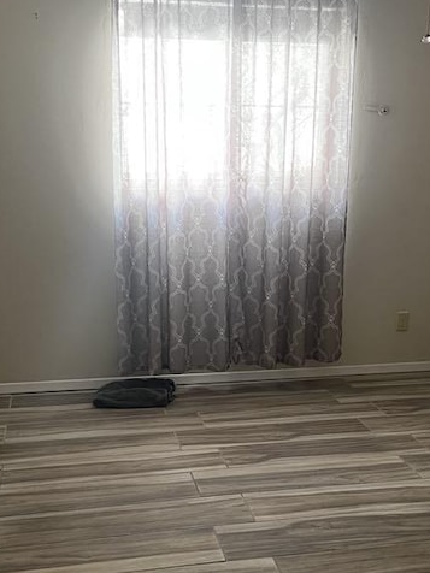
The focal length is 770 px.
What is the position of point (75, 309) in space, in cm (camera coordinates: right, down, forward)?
(-79, 14, 436)

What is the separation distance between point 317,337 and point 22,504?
85.6 inches

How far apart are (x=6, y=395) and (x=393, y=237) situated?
8.06 ft

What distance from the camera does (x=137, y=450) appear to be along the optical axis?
3.57 meters

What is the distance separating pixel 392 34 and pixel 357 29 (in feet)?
0.86

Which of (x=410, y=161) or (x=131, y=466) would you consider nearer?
(x=131, y=466)

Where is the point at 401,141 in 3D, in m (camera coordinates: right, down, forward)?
(1.10, -0.84, 4.56)

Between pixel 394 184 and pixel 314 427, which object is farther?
pixel 394 184

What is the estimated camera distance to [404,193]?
4.61m

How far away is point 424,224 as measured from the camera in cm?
468

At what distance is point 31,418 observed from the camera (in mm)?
3992

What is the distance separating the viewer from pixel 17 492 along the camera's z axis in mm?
3123

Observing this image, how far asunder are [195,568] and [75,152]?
2481mm

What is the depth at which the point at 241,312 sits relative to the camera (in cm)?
444

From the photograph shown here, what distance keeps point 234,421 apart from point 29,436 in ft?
3.40

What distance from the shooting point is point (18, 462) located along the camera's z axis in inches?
135

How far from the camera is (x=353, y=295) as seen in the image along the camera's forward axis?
15.3ft

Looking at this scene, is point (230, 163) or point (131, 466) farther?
point (230, 163)

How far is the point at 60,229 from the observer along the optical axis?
14.0 ft

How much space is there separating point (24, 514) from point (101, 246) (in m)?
1.79

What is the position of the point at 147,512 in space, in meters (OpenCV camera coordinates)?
(-0.27, 0.89, 2.94)
